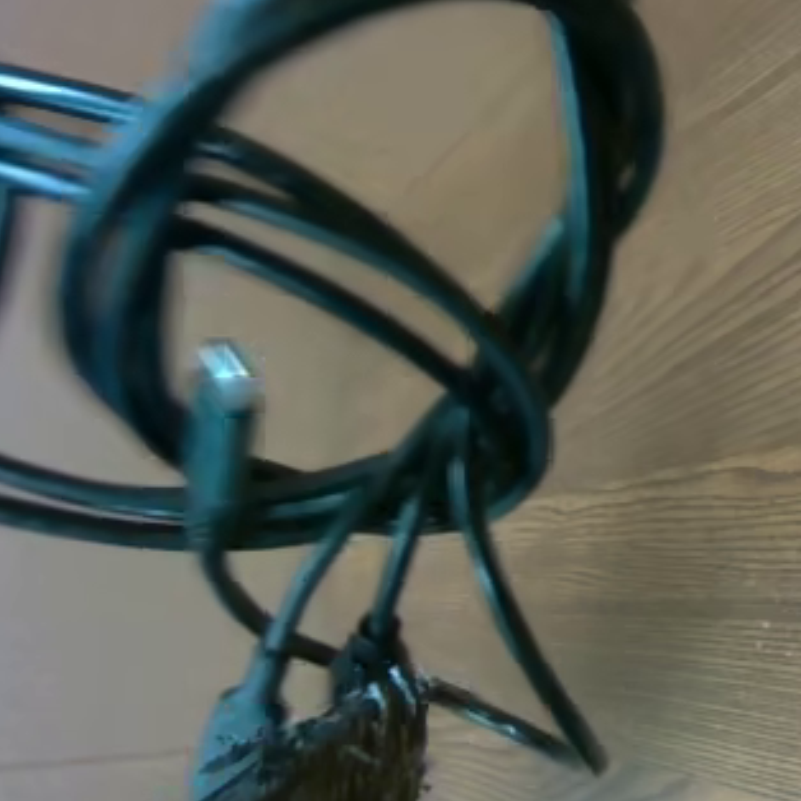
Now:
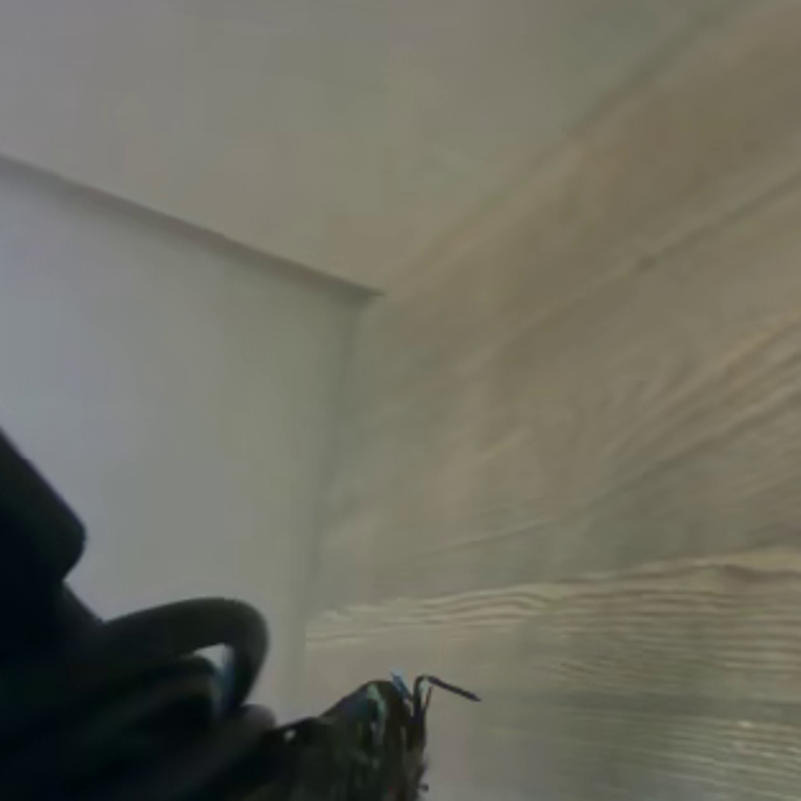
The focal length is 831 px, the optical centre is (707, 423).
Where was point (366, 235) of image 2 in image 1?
[365, 153]
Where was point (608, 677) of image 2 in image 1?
[628, 584]
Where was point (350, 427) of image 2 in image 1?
[365, 352]
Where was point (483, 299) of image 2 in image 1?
[487, 213]
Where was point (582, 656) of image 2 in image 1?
[602, 565]
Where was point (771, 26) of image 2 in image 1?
out of view
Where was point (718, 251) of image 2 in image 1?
[723, 143]
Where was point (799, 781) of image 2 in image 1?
out of view
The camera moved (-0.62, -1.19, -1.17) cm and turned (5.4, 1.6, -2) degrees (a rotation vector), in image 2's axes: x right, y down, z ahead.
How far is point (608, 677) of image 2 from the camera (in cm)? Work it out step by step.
Match in image 1: (628, 584)
Lens distortion: small
Corrected for the turn = (628, 584) rotated by (-5.4, -1.6, 2) degrees = (595, 664)
Shift in x = 595 - 608 = -13 px
Pixels from centre = 595 - 707 = -112 px
Depth = (focal length * move right - pixels from centre * move ahead) / shift = (831 * (-0.62) - (-112) * (-1.17)) / (-13) = (-515.22 - 131.04) / (-13) = -646.26 / (-13) = 49.7 cm
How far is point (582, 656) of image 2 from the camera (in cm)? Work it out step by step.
Match in image 1: (602, 565)
Lens distortion: small
Corrected for the turn = (602, 565) rotated by (-5.4, -1.6, 2) degrees = (569, 644)
Shift in x = 569 - 582 = -13 px
Pixels from centre = 569 - 707 = -138 px
Depth = (focal length * move right - pixels from centre * move ahead) / shift = (831 * (-0.62) - (-138) * (-1.17)) / (-13) = (-515.22 - 161.46) / (-13) = -676.68 / (-13) = 52.1 cm
